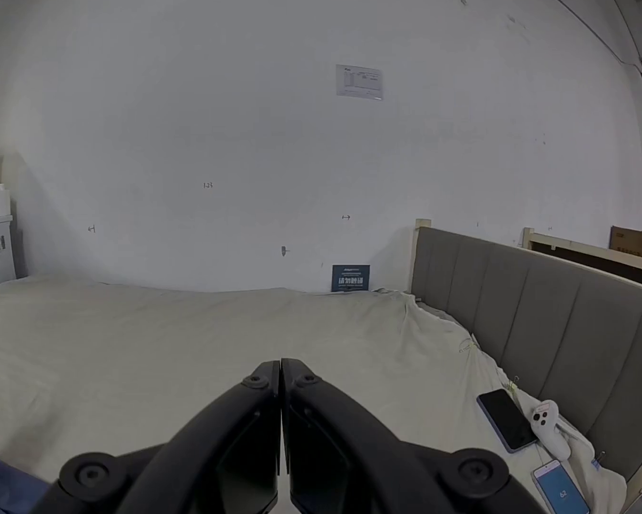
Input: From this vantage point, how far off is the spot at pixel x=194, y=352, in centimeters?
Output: It's about 62.1 cm away.
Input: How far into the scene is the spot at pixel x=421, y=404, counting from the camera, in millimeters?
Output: Approximately 488 mm.
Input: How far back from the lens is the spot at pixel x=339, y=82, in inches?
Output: The camera is 41.9 in from the spot at pixel x=339, y=82.
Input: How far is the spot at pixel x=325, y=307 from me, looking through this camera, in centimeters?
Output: It's roughly 99.7 cm from the lens.
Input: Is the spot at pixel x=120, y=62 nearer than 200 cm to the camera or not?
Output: Yes
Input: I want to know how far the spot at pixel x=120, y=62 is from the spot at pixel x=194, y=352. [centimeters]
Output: I'd say 142.2 cm.
